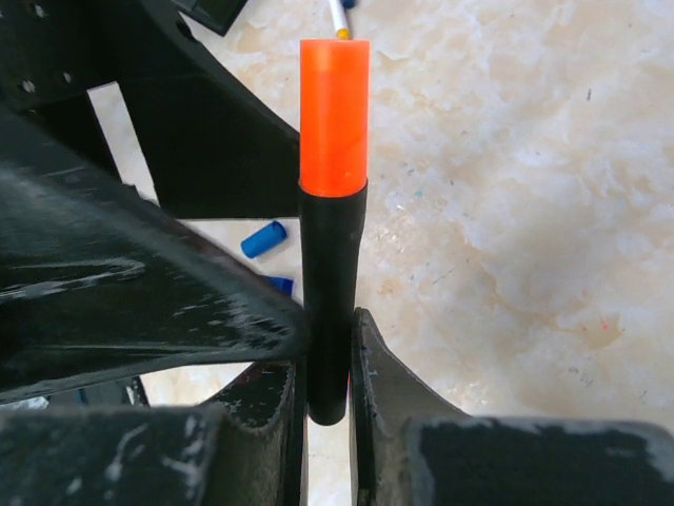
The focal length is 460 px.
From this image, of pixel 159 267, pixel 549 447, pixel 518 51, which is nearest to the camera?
pixel 549 447

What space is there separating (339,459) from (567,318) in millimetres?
149

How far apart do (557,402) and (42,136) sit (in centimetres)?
22.7

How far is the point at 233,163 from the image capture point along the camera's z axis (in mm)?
155

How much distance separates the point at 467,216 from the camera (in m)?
0.259

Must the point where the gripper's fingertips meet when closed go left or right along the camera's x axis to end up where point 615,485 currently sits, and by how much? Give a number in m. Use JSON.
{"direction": "right", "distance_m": 0.021}

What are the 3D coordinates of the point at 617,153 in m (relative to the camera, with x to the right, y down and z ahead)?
(0.143, -0.051, 0.227)

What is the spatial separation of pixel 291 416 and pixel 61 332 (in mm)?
59

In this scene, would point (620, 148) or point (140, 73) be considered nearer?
point (140, 73)

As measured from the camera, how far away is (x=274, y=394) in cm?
8.1

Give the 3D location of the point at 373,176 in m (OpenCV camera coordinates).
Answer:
(0.024, -0.050, 0.298)

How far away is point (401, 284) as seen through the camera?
0.270 metres

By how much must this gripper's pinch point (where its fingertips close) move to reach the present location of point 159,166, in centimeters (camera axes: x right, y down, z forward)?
(-6.2, -5.2, 1.3)

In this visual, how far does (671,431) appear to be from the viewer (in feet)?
0.626

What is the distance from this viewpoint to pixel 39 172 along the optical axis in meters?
0.079

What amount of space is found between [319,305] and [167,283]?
4.0 cm

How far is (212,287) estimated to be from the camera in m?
0.087

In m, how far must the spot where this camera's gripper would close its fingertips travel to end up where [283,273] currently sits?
0.171

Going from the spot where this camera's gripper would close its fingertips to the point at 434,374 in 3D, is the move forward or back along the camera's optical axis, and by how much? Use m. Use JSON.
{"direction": "forward", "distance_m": 0.099}

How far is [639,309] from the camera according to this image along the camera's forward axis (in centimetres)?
20.7

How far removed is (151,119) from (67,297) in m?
0.083

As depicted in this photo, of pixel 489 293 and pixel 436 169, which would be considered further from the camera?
pixel 436 169

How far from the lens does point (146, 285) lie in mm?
88

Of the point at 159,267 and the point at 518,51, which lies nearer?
the point at 159,267

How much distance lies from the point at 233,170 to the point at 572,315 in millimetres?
174

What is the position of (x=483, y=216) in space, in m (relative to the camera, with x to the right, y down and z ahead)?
(0.083, -0.020, 0.255)

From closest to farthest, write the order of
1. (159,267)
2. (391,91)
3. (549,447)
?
(549,447), (159,267), (391,91)
